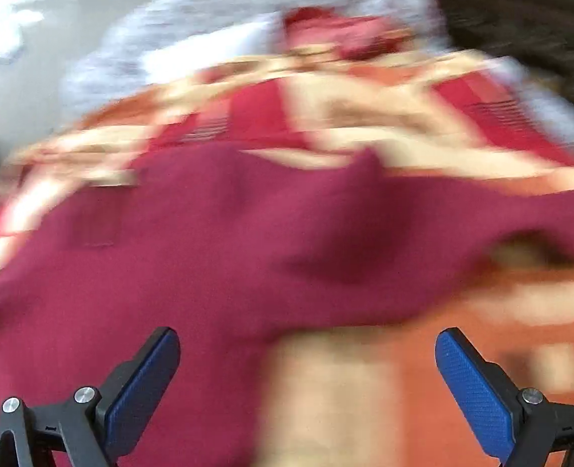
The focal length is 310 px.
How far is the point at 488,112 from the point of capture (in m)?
0.375

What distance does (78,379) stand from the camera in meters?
0.182

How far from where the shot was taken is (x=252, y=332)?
179mm

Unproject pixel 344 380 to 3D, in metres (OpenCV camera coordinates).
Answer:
(0.032, 0.083, 0.158)

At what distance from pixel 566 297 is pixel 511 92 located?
15.50 inches

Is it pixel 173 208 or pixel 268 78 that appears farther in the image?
pixel 268 78

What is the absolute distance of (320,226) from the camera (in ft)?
0.625

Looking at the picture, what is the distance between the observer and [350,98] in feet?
1.392

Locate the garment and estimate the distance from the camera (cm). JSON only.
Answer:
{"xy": [224, 245], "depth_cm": 22.3}

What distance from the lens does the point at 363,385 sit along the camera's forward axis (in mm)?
154

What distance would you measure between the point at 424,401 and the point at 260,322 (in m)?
0.108

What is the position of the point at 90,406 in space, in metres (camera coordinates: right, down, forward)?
(-0.053, 0.045, 0.059)

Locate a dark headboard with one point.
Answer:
(540, 29)

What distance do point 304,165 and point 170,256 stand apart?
135mm

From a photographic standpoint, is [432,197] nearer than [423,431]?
No

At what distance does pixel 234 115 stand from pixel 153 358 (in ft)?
1.252

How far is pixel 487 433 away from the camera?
0.189ft

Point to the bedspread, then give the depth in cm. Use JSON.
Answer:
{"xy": [540, 320], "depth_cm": 14.7}

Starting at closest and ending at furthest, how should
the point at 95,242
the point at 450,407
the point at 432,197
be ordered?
the point at 450,407, the point at 432,197, the point at 95,242

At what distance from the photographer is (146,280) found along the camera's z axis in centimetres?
23.4
